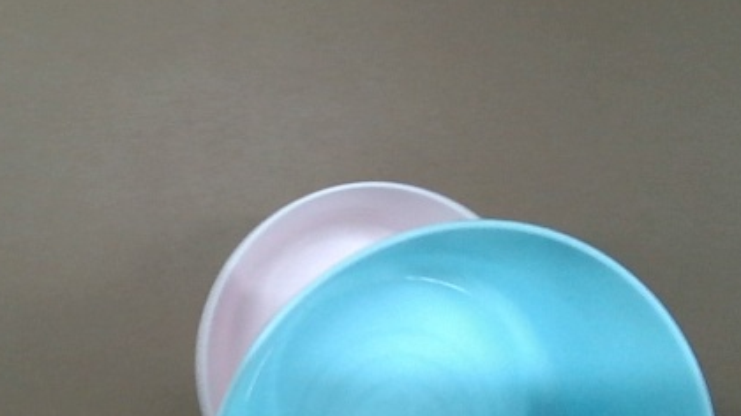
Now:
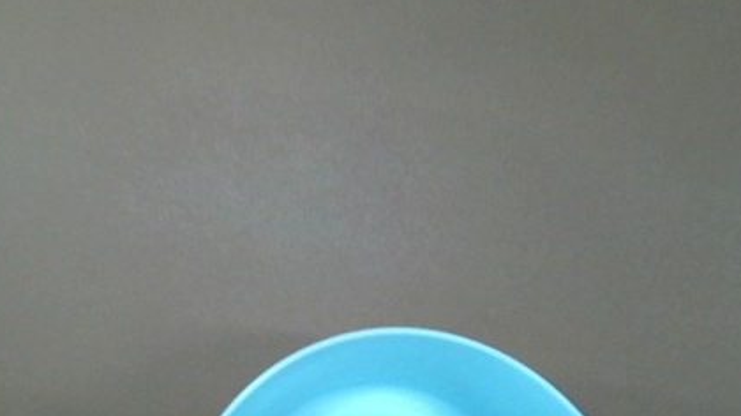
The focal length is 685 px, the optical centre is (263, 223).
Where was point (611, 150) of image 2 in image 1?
[516, 20]
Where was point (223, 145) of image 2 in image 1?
[197, 41]
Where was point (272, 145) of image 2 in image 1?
[239, 38]
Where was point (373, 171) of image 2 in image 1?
[325, 53]
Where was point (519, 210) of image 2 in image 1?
[446, 75]
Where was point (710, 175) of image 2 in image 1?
[594, 34]
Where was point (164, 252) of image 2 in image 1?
[156, 136]
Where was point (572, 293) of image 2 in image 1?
[491, 138]
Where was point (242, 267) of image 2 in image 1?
[223, 141]
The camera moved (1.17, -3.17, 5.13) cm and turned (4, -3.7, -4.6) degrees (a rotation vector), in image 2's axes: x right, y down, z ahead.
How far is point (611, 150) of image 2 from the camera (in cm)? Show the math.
In image 1: (516, 20)
Lens distortion: small
With the camera's turn undone = (516, 20) rotated by (-4, 3.7, 4.6) degrees = (577, 89)
Parallax in y = 89 - 150 = -61 px
Pixels from centre = 89 - 223 = -134 px
Depth = (focal length · move down - pixels from centre · move ahead) / parallax = (685 · (-3.17) - (-134) · 5.13) / (-61) = (-2171.45 - (-687.42)) / (-61) = -1484.03 / (-61) = 24.3 cm
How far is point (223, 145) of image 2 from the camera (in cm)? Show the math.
In image 1: (197, 41)
Lens distortion: small
With the camera's turn undone = (197, 41) rotated by (-4, 3.7, 4.6) degrees = (255, 89)
Parallax in y = 89 - 145 = -56 px
Pixels from centre = 89 - 223 = -134 px
Depth = (focal length · move down - pixels from centre · move ahead) / parallax = (685 · (-3.17) - (-134) · 5.13) / (-56) = (-2171.45 - (-687.42)) / (-56) = -1484.03 / (-56) = 26.5 cm
